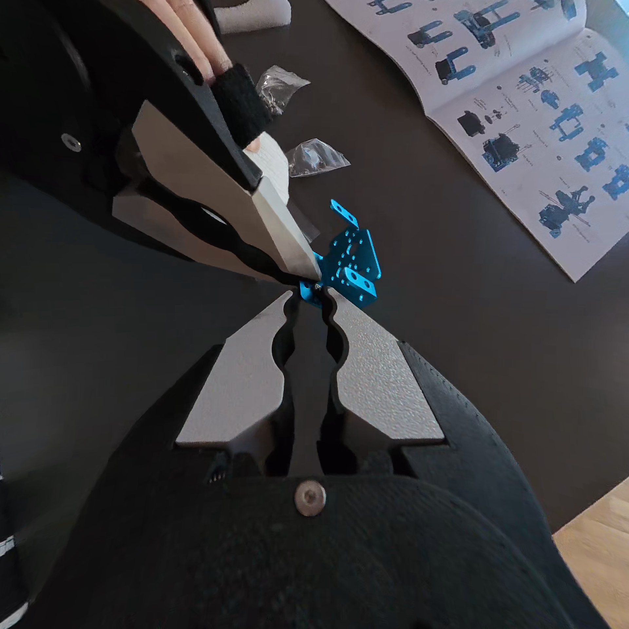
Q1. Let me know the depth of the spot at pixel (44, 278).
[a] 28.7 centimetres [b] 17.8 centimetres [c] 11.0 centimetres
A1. b

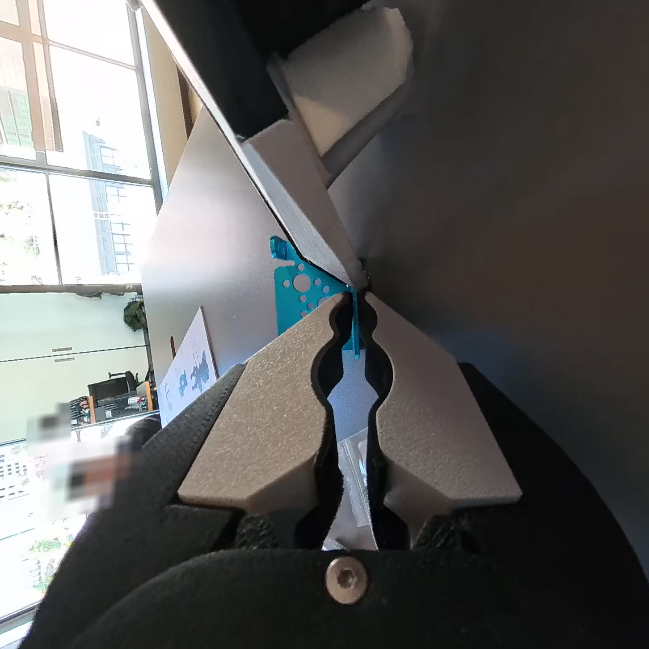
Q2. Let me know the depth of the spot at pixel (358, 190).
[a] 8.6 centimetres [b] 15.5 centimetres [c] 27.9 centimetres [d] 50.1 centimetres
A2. b

